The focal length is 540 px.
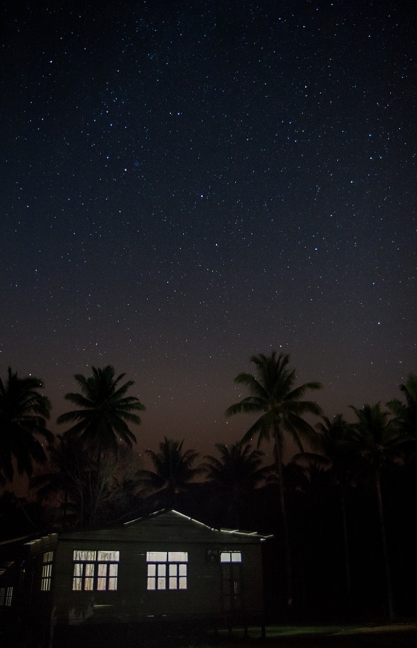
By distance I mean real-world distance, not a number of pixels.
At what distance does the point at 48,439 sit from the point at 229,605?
19.1m

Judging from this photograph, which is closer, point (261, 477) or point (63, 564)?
point (63, 564)

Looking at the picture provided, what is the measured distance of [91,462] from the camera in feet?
143

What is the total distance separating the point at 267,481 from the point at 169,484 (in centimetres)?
1040

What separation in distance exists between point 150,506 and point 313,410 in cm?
2310

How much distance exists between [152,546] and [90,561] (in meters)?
2.75

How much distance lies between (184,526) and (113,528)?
3336 millimetres

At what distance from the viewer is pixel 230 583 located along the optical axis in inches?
967

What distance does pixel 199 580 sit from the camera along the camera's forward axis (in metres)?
24.0

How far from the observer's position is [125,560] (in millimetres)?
22890

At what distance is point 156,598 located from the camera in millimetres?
23096

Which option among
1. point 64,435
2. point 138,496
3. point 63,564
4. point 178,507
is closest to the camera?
point 63,564

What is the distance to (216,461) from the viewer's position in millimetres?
58292

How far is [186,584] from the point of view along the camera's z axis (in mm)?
23799

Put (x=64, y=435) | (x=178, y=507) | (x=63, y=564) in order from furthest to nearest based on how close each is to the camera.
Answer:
(x=178, y=507)
(x=64, y=435)
(x=63, y=564)

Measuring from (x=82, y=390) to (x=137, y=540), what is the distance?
1962 cm

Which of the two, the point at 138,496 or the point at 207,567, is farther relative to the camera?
the point at 138,496

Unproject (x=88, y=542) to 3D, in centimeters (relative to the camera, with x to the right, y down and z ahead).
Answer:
(-492, 899, 2237)

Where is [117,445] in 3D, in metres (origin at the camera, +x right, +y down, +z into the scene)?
(-7.14, 9.64, 42.90)

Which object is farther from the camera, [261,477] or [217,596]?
[261,477]

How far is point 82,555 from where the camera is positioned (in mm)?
22177

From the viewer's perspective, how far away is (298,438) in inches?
1421

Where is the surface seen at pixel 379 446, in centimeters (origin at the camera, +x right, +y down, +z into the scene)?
(1203, 863, 3818)
